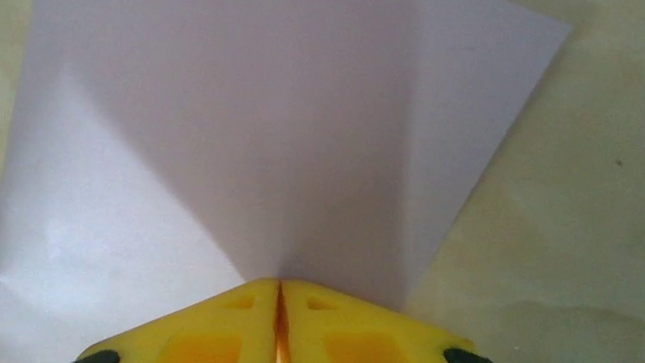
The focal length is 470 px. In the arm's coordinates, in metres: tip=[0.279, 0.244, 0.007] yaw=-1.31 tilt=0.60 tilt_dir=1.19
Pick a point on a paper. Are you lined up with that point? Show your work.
Paper: at (257, 97)
Spot straight below the gripper: (288, 301)
Error right in the picture ≈ -0.006 m
Error up in the picture ≈ 0.041 m
Picture right, in the arm's axes = (cos(yaw), sin(yaw)) = (cos(-1.31), sin(-1.31)) = (0.258, -0.966)
Picture up, in the arm's axes = (-sin(yaw), cos(yaw)) = (0.966, 0.258)
Move = error right × picture right + error up × picture up = -0.006 × (0.258, -0.966) + 0.041 × (0.966, 0.258) = (0.038, 0.016) m
Goal = tip + move = (0.279, 0.244) + (0.038, 0.016) = (0.317, 0.260) m
Distance to move = √(0.038² + 0.016²) = 0.041 m
Lined up (within 0.02 m)? 0.041 ≥ 0.02, so no
